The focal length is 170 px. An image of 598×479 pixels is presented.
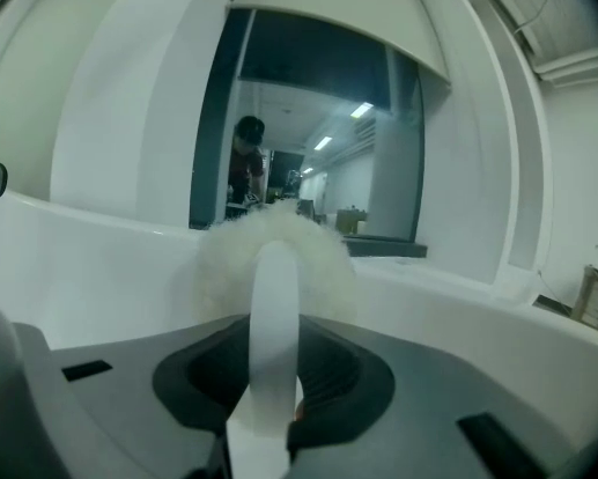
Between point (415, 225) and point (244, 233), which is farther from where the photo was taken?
point (415, 225)

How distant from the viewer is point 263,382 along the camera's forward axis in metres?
0.08

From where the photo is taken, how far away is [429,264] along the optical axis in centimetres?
55.7

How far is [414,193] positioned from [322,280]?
2.567 ft

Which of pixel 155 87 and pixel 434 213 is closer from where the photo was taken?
pixel 155 87

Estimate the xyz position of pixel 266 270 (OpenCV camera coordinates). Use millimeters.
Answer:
(-18, 18, 98)

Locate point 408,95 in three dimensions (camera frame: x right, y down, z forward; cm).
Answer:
(55.5, -67.9, 63.0)

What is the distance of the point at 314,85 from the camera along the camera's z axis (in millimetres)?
618

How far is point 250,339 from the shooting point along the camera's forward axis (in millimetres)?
84

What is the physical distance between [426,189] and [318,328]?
0.79 meters

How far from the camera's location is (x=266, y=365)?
81 mm

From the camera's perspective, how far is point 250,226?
4.62 inches

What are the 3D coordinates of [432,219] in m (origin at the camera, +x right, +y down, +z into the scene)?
(0.523, -0.071, 0.609)

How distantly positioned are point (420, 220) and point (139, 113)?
0.89 m

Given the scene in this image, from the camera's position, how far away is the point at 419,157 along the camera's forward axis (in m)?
0.65

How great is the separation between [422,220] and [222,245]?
785mm

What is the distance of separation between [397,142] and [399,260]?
606 mm

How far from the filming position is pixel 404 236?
737 millimetres

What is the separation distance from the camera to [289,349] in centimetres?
8.4

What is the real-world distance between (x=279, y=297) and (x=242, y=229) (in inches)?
2.11
